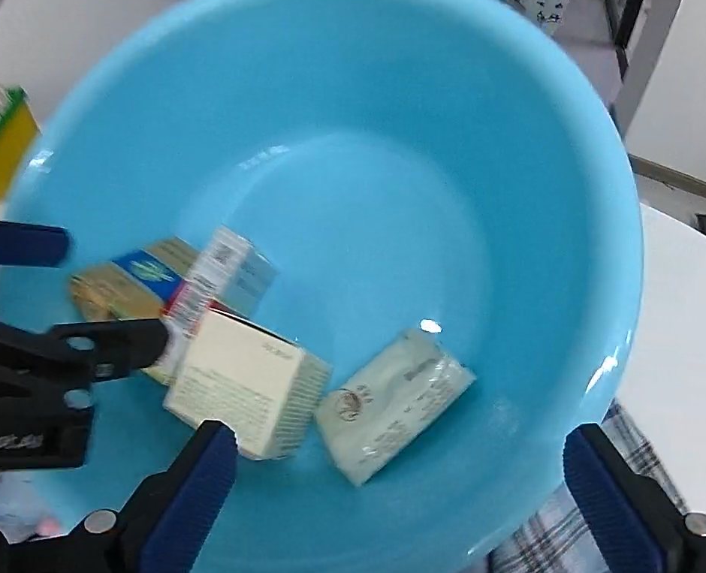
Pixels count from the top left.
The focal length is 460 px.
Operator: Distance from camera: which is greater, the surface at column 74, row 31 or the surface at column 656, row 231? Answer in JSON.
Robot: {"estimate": "surface at column 74, row 31"}
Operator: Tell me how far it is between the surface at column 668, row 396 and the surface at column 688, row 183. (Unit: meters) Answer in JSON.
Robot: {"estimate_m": 1.479}
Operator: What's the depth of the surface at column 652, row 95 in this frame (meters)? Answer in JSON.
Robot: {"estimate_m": 1.139}
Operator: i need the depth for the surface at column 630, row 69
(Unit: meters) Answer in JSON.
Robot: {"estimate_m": 1.289}
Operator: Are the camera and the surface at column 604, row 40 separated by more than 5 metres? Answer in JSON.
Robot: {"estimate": false}
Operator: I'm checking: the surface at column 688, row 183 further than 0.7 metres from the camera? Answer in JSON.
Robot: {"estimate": true}
